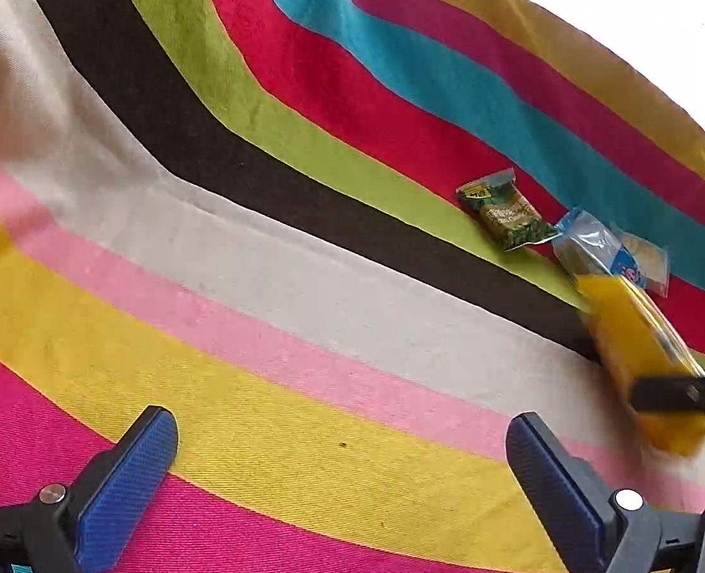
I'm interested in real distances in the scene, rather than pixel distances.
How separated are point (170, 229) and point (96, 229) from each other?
1.42 inches

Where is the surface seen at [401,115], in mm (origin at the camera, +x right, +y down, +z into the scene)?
(36, -124, 264)

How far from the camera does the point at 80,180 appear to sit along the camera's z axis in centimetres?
15.1

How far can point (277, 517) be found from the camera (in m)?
0.101

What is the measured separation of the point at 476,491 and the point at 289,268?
0.121m

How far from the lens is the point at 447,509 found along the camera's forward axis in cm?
11.9

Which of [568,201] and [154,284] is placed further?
[568,201]

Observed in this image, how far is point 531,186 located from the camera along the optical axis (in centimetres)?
28.3

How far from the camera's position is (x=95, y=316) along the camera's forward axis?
0.123 meters

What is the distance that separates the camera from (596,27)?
239mm

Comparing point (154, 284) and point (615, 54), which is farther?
point (615, 54)

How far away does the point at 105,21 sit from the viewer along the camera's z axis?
12.8 centimetres

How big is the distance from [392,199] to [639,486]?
0.223 metres

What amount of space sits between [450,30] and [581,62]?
0.384 feet

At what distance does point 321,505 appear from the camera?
0.108 m

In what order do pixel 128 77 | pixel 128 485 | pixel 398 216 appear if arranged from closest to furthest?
pixel 128 485 < pixel 128 77 < pixel 398 216

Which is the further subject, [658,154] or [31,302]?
[658,154]

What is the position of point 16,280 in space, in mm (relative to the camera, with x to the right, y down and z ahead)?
(-137, -4, 117)

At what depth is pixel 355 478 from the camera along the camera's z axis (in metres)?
0.118

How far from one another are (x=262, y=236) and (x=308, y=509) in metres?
0.122

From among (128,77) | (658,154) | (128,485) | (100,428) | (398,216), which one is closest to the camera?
(128,485)

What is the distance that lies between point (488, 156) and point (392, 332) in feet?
0.610

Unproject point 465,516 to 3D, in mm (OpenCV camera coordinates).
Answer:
(41, 82, 119)
